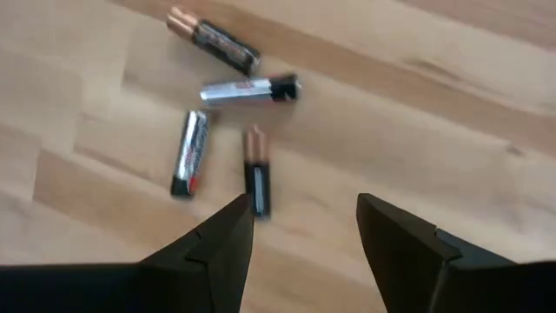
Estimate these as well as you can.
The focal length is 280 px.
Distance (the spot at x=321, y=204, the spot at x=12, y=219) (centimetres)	20.6
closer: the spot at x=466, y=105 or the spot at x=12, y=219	spot at x=466, y=105
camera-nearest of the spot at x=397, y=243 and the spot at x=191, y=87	spot at x=397, y=243
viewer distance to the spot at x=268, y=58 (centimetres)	14.5
